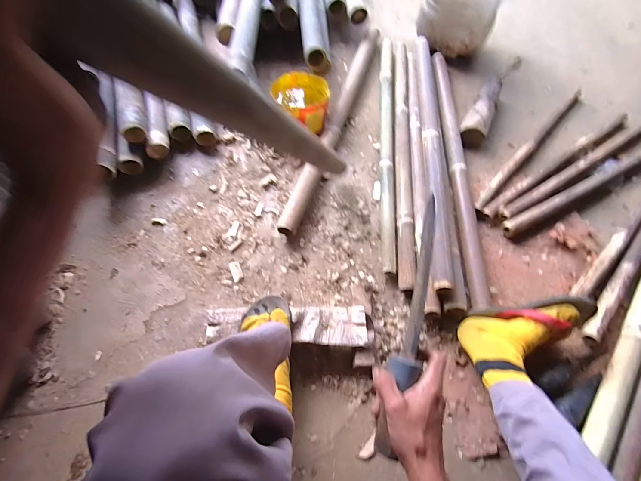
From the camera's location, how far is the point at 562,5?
1287 mm

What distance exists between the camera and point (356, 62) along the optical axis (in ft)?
3.292

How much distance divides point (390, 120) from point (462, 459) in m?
0.775

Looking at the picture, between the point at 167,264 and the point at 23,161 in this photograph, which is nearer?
the point at 23,161

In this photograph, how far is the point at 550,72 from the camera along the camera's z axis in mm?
1094

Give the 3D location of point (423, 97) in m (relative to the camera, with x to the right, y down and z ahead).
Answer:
(0.280, -0.385, 0.919)

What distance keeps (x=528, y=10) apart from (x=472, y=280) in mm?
1174

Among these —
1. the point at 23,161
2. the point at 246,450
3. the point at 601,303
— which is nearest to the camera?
the point at 23,161

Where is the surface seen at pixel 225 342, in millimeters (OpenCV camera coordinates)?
(-72, 77, 257)

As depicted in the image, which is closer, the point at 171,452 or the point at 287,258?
the point at 171,452

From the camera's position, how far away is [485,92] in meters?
0.959

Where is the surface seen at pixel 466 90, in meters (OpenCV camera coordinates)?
(0.440, -0.451, 1.021)

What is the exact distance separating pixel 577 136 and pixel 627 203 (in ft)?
0.742

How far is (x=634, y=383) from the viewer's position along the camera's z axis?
23.71 inches

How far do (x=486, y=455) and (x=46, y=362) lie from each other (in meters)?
0.810

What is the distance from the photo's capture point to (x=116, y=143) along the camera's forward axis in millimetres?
774

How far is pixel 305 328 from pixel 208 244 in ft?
0.993

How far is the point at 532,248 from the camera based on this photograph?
781mm

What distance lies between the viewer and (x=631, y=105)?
3.478ft

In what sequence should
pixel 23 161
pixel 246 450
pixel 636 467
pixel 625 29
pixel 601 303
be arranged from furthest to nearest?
pixel 625 29, pixel 601 303, pixel 636 467, pixel 246 450, pixel 23 161

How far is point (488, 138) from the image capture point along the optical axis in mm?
945

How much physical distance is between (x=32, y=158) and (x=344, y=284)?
61.4 centimetres

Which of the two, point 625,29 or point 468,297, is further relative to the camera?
point 625,29
